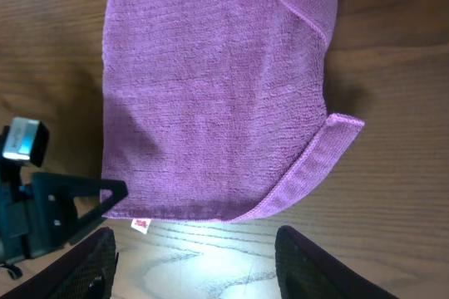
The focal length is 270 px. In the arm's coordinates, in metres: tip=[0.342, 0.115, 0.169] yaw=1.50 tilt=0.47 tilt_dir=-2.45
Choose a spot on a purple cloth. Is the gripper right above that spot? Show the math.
Purple cloth: pixel (224, 140)
Going straight down, the gripper lands at: (251, 169)
Error right in the image: about -0.028 m
Error up in the image: about 0.026 m
Image right, in the arm's axes = (cos(yaw), sin(yaw)) = (cos(1.50), sin(1.50)) = (0.071, 0.997)
Image up, in the arm's axes = (-sin(yaw), cos(yaw)) = (-0.997, 0.071)
Move = error right * image right + error up * image up = -0.028 * (0.071, 0.997) + 0.026 * (-0.997, 0.071) = (-0.028, -0.026) m
New position = tip + move = (0.342, 0.115) + (-0.028, -0.026) = (0.314, 0.089) m
Length of the move = sqrt((-0.028)^2 + (-0.026)^2) = 0.038 m
Lined up (within 0.02 m)? 0.038 >= 0.02, so no
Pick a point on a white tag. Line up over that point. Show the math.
White tag: pixel (140, 223)
Going straight down, the gripper lands at: (251, 169)
Error right in the image: about -0.127 m
Error up in the image: about -0.074 m
Image right, in the arm's axes = (cos(yaw), sin(yaw)) = (cos(1.50), sin(1.50)) = (0.071, 0.997)
Image up, in the arm's axes = (-sin(yaw), cos(yaw)) = (-0.997, 0.071)
Move = error right * image right + error up * image up = -0.127 * (0.071, 0.997) + (-0.074) * (-0.997, 0.071) = (0.065, -0.132) m
New position = tip + move = (0.342, 0.115) + (0.065, -0.132) = (0.407, -0.017) m
Length of the move = sqrt(0.065^2 + (-0.132)^2) = 0.147 m
Lined up already (within 0.02 m)? 0.147 >= 0.02, so no
